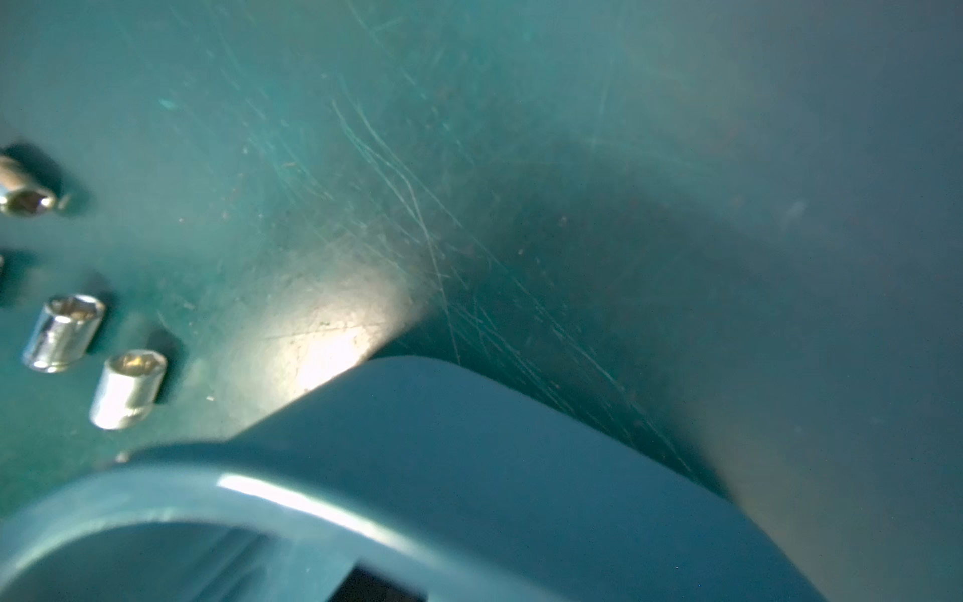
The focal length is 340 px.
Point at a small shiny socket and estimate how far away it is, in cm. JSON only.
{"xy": [132, 374], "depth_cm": 10.6}
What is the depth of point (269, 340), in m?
0.104
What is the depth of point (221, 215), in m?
0.100
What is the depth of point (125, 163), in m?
0.102
